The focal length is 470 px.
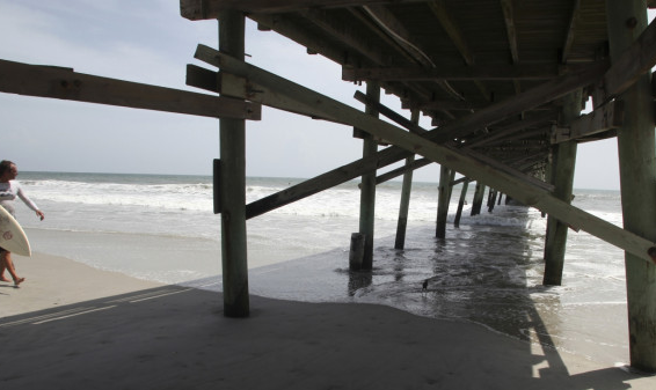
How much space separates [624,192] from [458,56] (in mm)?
3705

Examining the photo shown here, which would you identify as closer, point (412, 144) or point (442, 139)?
point (412, 144)

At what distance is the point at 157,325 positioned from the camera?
4.05 meters

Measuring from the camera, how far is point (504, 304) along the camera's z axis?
18.1 ft

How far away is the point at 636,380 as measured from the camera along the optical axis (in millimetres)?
3311

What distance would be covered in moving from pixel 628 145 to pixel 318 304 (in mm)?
3215

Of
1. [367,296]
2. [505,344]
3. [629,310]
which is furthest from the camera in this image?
[367,296]

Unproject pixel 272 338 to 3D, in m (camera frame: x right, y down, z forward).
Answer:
(-0.46, 1.18, 3.81)

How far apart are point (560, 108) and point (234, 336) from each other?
5.69m

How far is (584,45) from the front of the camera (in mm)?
5998

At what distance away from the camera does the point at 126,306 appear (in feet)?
15.7

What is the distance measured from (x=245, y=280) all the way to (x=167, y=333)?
83 cm

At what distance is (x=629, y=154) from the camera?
3.20 m

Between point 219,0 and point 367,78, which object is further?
point 367,78

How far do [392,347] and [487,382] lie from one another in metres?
0.79

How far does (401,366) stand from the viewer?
3.34m

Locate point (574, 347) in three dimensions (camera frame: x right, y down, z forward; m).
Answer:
(2.05, 1.28, 4.13)

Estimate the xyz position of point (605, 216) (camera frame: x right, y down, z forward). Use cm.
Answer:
(1382, 109, 2472)

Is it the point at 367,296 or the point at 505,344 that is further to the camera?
the point at 367,296

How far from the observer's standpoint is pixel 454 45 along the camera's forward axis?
590 centimetres

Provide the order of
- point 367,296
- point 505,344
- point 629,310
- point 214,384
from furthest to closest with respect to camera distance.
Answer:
point 367,296
point 505,344
point 629,310
point 214,384

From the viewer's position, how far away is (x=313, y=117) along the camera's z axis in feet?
16.9

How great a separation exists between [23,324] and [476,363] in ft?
12.6
